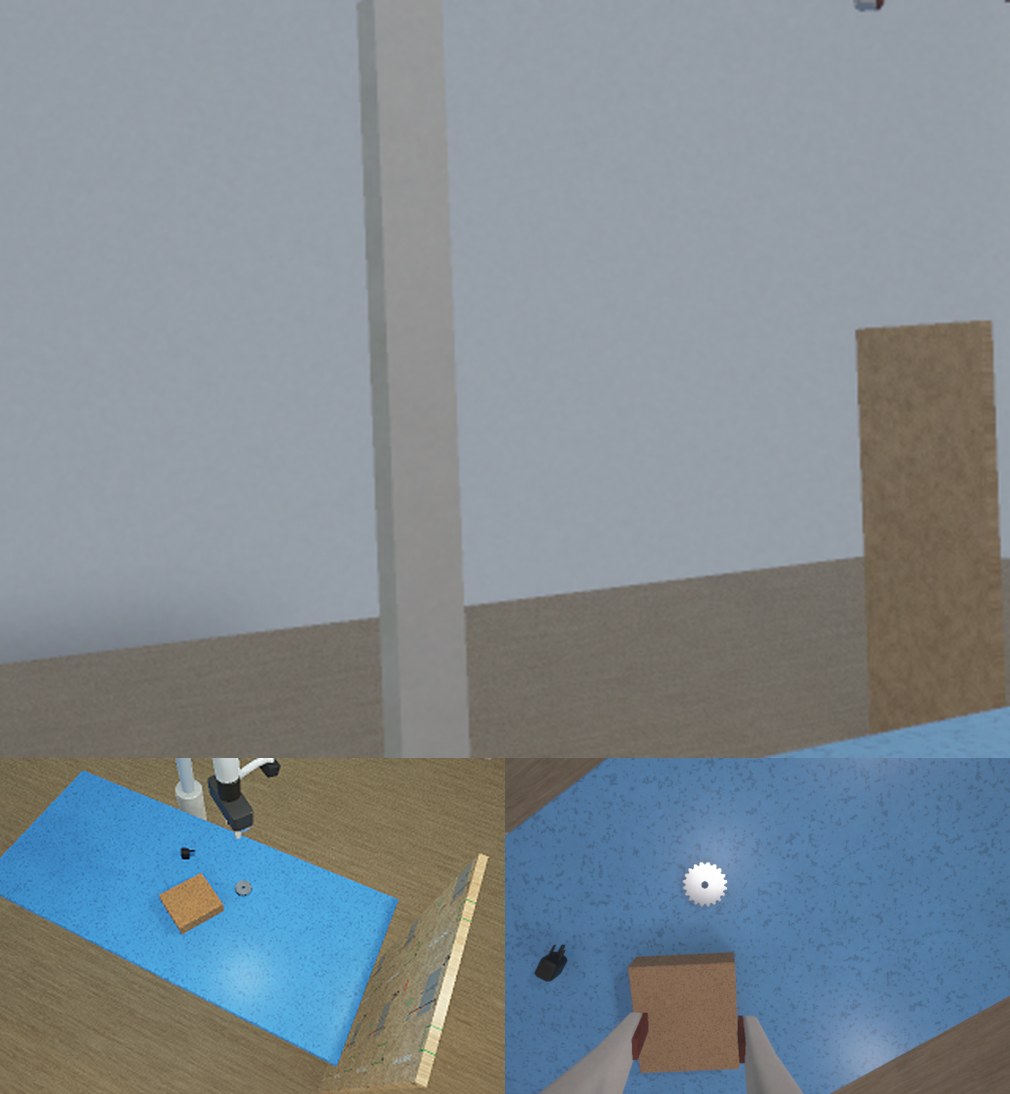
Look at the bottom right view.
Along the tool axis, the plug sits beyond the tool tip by 10.1 inches.
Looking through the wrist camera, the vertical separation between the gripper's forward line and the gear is 1.1 inches up.
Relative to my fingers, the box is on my left.
